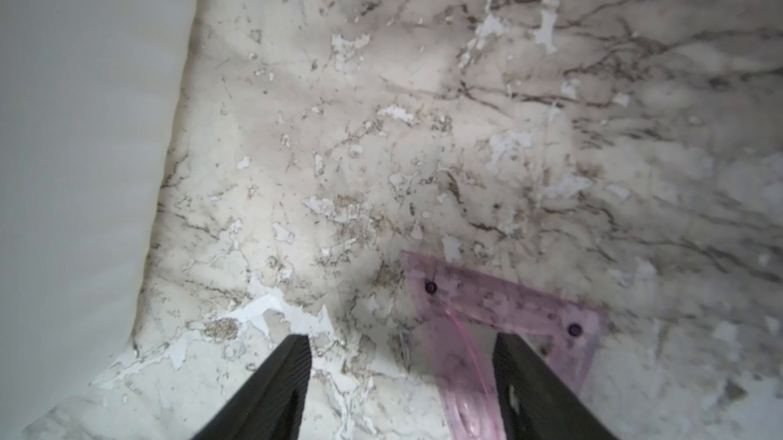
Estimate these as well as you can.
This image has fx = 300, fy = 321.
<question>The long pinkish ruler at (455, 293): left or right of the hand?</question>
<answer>right</answer>
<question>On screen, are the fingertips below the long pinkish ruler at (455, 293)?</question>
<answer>yes</answer>
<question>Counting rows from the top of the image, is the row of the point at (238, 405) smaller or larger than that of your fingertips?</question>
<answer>larger</answer>
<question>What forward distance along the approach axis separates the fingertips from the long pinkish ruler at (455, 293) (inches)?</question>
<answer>0.5</answer>
